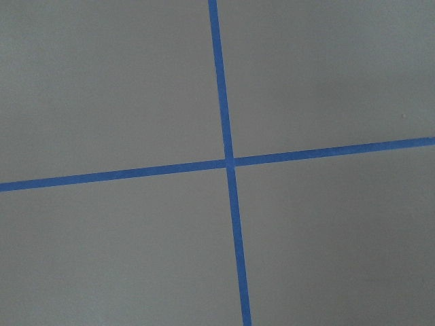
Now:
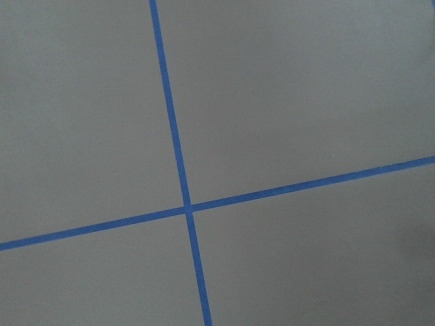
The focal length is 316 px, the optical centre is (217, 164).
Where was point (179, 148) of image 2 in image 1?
[225, 90]
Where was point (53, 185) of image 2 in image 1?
[73, 120]
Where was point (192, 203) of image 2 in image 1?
[234, 156]
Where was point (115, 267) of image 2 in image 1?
[141, 220]
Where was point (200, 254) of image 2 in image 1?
[239, 214]
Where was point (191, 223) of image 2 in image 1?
[232, 179]
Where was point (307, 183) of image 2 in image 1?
[372, 145]
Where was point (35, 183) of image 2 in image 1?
[51, 116]
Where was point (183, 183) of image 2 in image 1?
[227, 131]
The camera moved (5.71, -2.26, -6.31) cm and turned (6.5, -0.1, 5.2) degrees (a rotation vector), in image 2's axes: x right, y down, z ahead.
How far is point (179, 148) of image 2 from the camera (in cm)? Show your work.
Match in image 1: (225, 90)
Lens distortion: small
Without the rotation = (225, 90) rotated by (-6.5, 0.1, -5.2) degrees = (220, 127)
Shift in x = 220 - 179 = 41 px
Pixels from centre = 220 - 217 = 3 px
Depth = (focal length * move right - pixels from centre * move ahead) / shift = (316 * 5.71 - 3 * (-6.31)) / 41 = (1804.36 - (-18.93)) / 41 = 1823.29 / 41 = 44.5 cm
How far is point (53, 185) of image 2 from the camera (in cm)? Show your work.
Match in image 1: (73, 120)
Lens distortion: small
Without the rotation = (73, 120) rotated by (-6.5, 0.1, -5.2) degrees = (73, 169)
Shift in x = 73 - 53 = 20 px
Pixels from centre = 73 - 217 = -144 px
Depth = (focal length * move right - pixels from centre * move ahead) / shift = (316 * 5.71 - (-144) * (-6.31)) / 20 = (1804.36 - 908.64) / 20 = 895.72 / 20 = 44.8 cm
